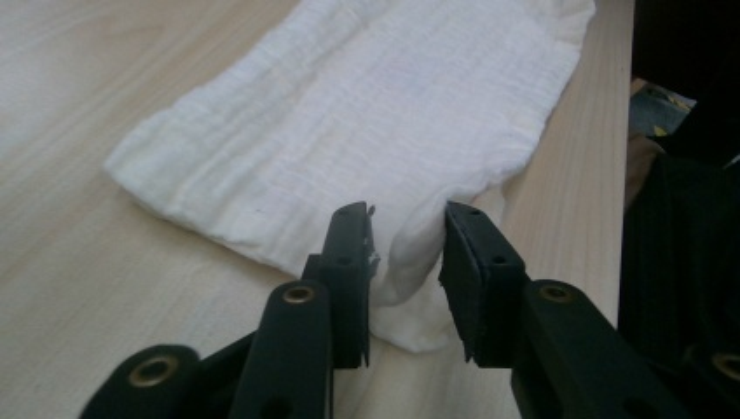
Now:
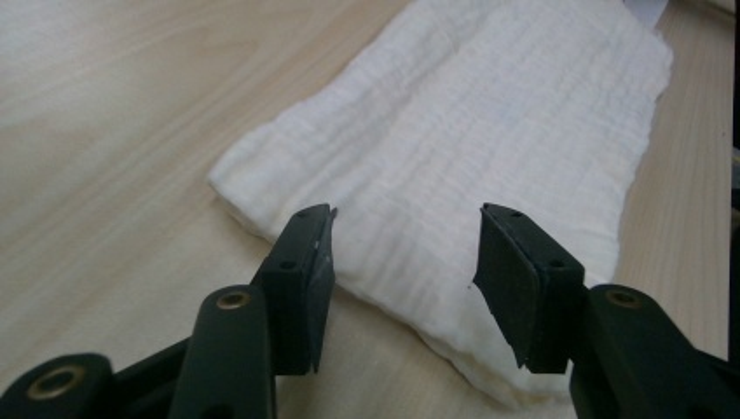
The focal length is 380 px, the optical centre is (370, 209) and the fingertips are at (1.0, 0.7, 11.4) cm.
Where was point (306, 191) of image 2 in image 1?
[203, 171]
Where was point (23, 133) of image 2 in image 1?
out of view
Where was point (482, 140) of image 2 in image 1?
[388, 109]
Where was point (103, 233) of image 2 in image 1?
[7, 222]
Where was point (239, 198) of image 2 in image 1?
[132, 183]
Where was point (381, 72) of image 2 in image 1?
[280, 52]
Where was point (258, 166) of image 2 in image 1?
[152, 151]
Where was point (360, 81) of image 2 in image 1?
[258, 62]
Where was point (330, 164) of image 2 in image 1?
[228, 144]
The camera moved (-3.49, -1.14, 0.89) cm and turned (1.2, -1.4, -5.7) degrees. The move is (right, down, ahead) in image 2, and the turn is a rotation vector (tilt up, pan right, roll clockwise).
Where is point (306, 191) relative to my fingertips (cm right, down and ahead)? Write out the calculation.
Match in image 1: (203, 171)
Lens distortion: small
Without the rotation = (203, 171) rotated by (-1.2, 1.4, 5.7) degrees = (218, 164)
Shift in x = 218 - 306 = -88 px
Pixels from centre = 218 - 370 = -152 px
Depth = (focal length * move right - pixels from centre * move ahead) / shift = (380 * (-3.49) - (-152) * 0.89) / (-88) = (-1326.2 - (-135.28)) / (-88) = -1190.92 / (-88) = 13.5 cm
Right of the camera = (x - centre x) * depth / focal length = (306 - 370) * 13.5 / 380 = -2.3 cm
Down from the camera = (y - centre y) * depth / focal length = (191 - 209) * 13.5 / 380 = -0.6 cm
From the fingertips = (right, down, depth) - fingertips = (-2.3, -0.6, 13.5) - (1.0, 0.7, 11.4) = (-3.3, -1.3, 2.1) cm
Between the fingers? no
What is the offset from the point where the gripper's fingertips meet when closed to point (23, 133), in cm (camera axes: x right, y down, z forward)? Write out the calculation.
Match in image 1: out of view, so can't triangulate
Estimated depth: about 13.0 cm
Right of the camera = (x - centre x) * depth / focal length = (23 - 370) * 13.0 / 380 = -11.9 cm
Down from the camera = (y - centre y) * depth / focal length = (133 - 209) * 13.0 / 380 = -2.6 cm
From the fingertips = (right, down, depth) - fingertips = (-11.9, -2.6, 13.0) - (1.0, 0.7, 11.4) = (-12.9, -3.3, 1.6) cm
Between the fingers? no
